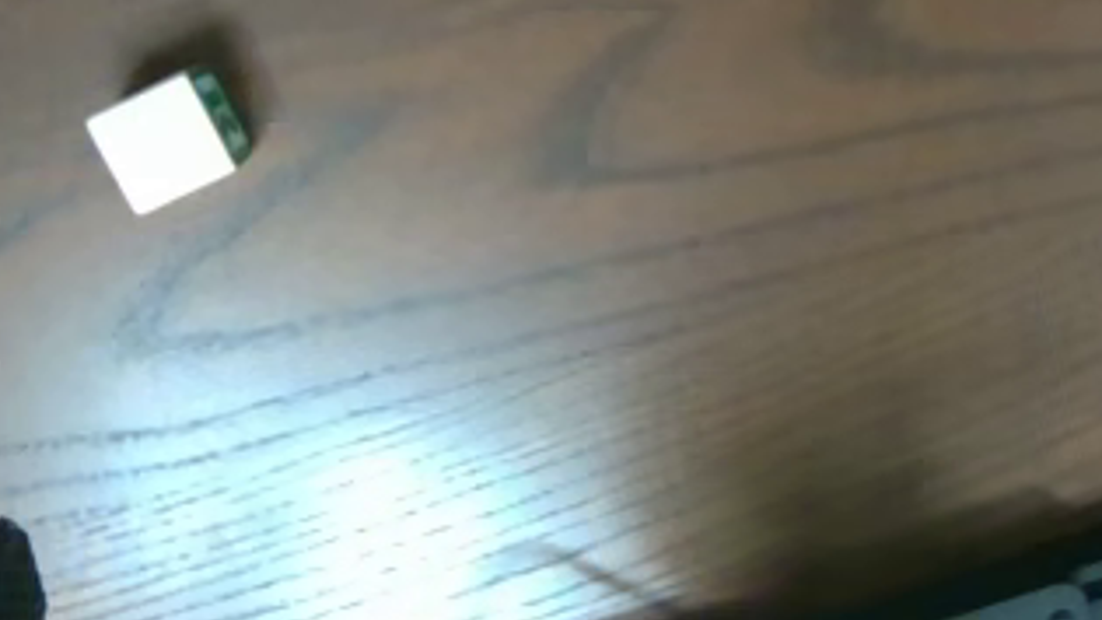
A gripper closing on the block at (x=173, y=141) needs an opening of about 3.6 centimetres.
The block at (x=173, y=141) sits 30.7 centimetres from the camera.
